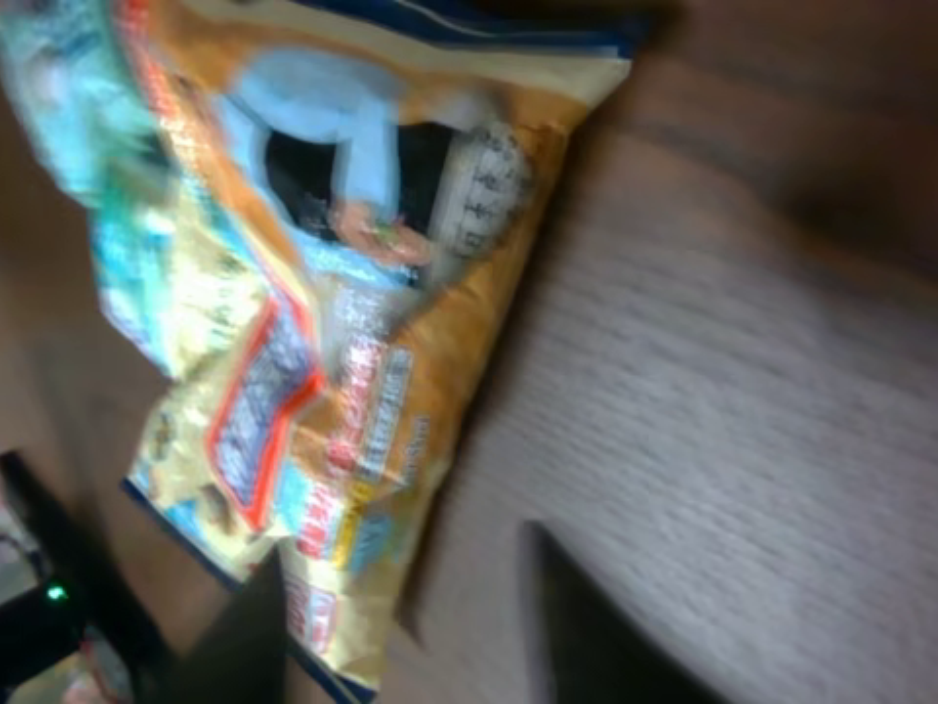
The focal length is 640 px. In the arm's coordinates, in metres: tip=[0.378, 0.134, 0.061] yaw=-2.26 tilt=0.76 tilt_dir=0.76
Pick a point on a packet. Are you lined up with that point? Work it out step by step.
Packet: pixel (370, 118)
Spot straight below the gripper: (611, 425)
Error right in the image ≈ -0.036 m
Error up in the image ≈ 0.065 m
Image right, in the arm's axes = (cos(yaw), sin(yaw)) = (cos(-2.26), sin(-2.26)) = (-0.636, -0.772)
Image up, in the arm's axes = (-sin(yaw), cos(yaw)) = (0.772, -0.636)
Move = error right × image right + error up × image up = -0.036 × (-0.636, -0.772) + 0.065 × (0.772, -0.636) = (0.073, -0.014) m
Goal = tip + move = (0.378, 0.134) + (0.073, -0.014) = (0.451, 0.120) m
Distance to move = √(0.073² + (-0.014)²) = 0.074 m
Lined up (within 0.02 m)? 0.074 ≥ 0.02, so no
